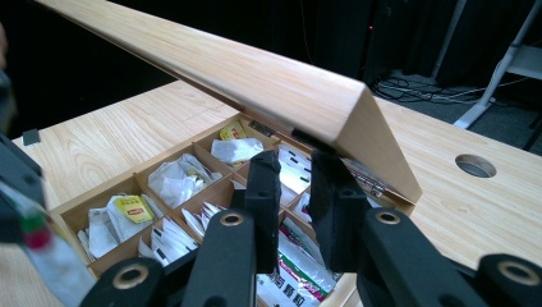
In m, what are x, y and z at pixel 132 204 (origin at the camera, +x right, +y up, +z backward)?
(-0.128, -0.046, -0.256)

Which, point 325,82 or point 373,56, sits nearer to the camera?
point 325,82

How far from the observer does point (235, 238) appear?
64mm

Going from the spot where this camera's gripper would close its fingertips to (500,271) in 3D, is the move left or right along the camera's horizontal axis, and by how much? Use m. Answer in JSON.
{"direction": "right", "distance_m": 0.036}

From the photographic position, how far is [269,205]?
0.247 feet

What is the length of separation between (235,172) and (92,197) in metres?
0.132

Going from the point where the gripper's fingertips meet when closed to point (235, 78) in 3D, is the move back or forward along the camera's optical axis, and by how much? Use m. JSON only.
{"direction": "back", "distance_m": 0.041}

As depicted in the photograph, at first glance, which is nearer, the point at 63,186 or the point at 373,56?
the point at 63,186

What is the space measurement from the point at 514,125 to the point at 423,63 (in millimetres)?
856

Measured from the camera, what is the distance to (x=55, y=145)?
433mm

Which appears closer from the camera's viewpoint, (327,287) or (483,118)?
(327,287)

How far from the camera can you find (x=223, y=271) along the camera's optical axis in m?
0.054

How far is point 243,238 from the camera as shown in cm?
6.4

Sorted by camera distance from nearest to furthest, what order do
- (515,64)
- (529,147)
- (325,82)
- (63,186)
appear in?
(325,82) → (63,186) → (529,147) → (515,64)

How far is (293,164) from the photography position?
300 mm

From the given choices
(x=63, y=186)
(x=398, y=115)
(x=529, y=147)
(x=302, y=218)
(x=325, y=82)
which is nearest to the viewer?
(x=325, y=82)

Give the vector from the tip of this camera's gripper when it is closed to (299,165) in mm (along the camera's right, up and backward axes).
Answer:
(23, -4, -185)

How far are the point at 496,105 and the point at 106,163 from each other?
250.4cm

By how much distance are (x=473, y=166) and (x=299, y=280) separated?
344 mm

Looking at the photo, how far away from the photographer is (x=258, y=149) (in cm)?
31.6

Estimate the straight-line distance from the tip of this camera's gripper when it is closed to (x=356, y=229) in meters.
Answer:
0.041

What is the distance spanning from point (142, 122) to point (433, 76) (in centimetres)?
257.6

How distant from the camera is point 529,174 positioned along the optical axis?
1.205 ft

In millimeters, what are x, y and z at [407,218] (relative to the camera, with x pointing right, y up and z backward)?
(35, -16, -71)

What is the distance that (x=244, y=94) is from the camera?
6.8 cm

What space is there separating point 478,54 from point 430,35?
0.381 m

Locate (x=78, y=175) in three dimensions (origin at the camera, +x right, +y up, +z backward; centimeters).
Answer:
(-26.4, -3.0, -37.9)
